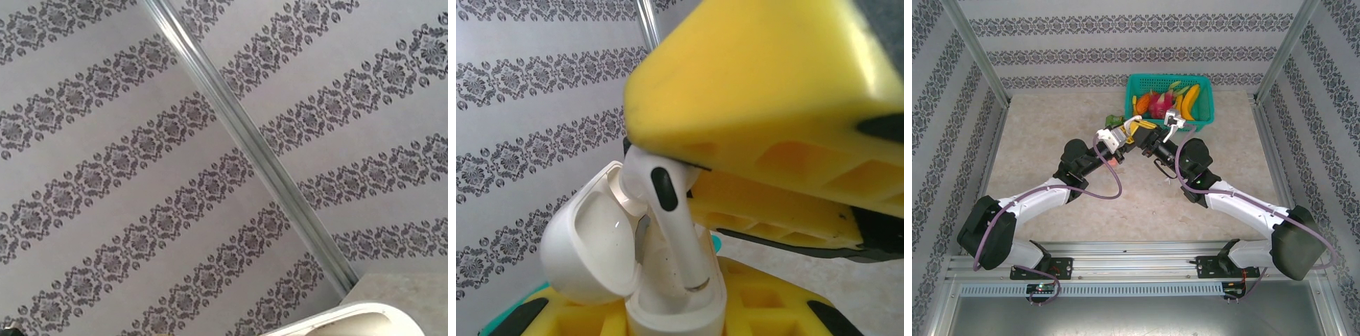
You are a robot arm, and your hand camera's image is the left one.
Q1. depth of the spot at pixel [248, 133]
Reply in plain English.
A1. Around 0.842 m.

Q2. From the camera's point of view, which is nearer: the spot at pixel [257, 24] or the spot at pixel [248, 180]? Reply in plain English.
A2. Should be the spot at pixel [257, 24].

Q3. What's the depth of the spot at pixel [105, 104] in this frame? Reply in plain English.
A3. That's 0.742 m.

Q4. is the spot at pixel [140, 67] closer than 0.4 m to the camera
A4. no

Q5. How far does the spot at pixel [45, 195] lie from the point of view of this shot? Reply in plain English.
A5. That's 0.658 m.

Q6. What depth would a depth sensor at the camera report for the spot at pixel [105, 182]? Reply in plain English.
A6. Roughly 0.708 m from the viewpoint.

